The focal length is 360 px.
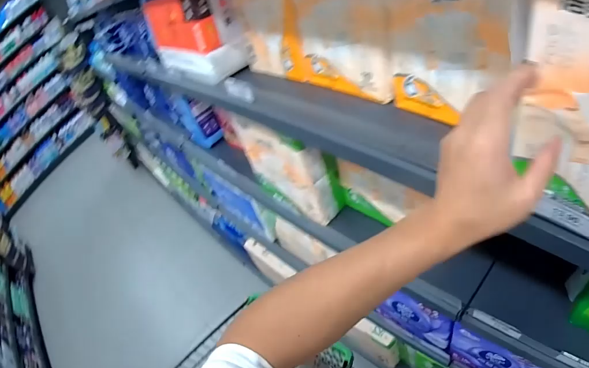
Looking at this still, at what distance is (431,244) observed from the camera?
24.4cm

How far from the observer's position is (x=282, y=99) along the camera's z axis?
27.03 inches

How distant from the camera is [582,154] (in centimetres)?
26.3

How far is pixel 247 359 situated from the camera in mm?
266

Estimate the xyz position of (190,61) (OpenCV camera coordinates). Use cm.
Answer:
(-28.8, -31.8, 86.9)

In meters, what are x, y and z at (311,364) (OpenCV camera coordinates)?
(0.026, 0.501, 0.904)

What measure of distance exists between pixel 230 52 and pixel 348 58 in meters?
0.347

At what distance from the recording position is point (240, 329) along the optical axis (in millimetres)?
292

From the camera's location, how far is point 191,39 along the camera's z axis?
0.795 m

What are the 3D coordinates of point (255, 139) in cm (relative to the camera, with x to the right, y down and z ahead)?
(-9.6, -10.6, 84.7)

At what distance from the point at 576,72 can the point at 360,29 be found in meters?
0.361

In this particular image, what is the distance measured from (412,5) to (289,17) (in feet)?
0.905

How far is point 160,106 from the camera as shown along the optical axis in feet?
5.442

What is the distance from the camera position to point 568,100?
0.804 ft

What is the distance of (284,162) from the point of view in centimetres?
81.8
